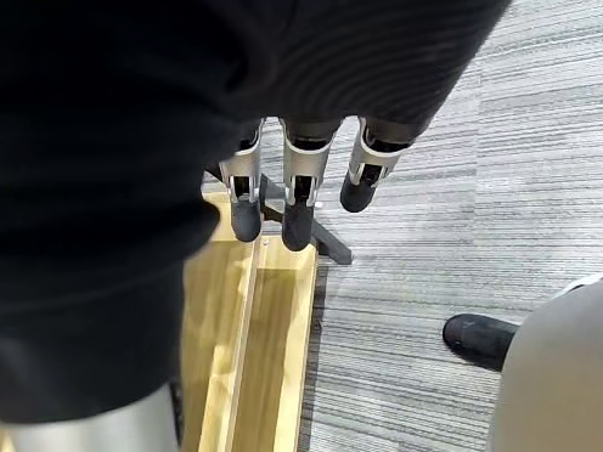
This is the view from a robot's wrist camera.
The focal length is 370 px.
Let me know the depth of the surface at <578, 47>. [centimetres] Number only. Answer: 58
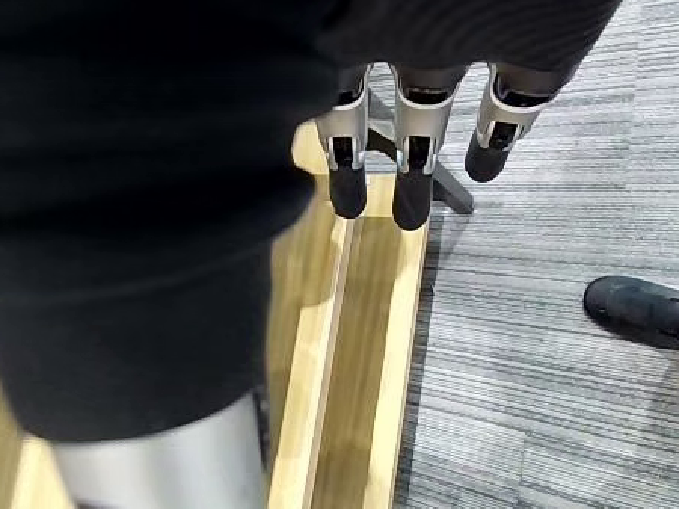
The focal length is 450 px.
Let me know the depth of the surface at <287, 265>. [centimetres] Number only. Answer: 37
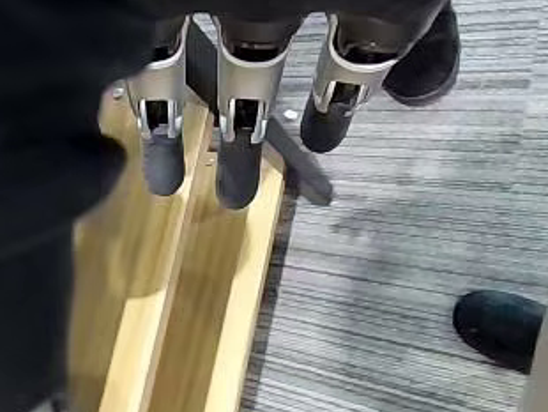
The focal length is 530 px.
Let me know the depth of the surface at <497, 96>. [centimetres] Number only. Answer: 58
